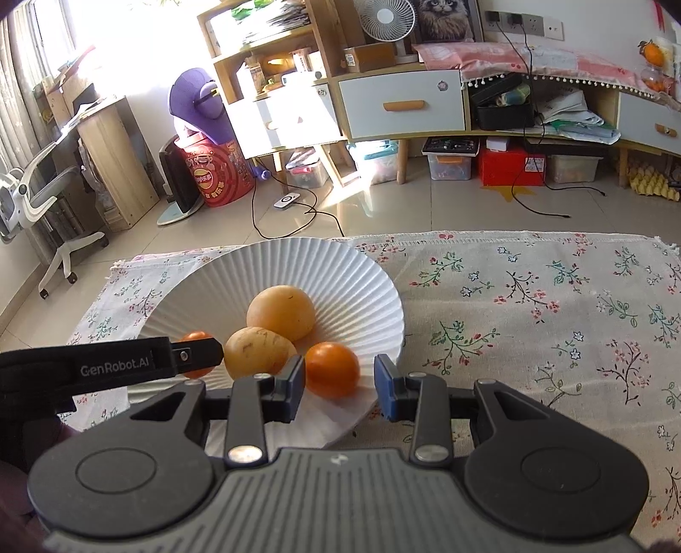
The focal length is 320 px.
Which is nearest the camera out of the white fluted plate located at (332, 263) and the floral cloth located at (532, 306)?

the floral cloth

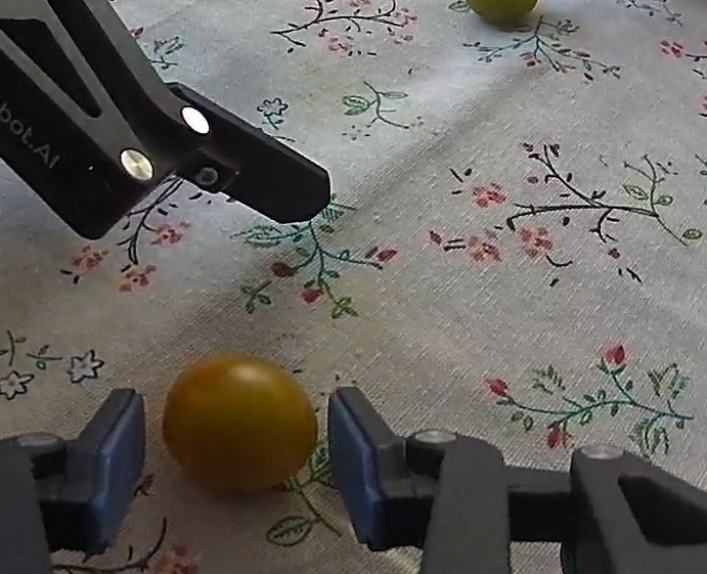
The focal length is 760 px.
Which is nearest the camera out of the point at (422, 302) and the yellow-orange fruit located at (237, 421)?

the yellow-orange fruit located at (237, 421)

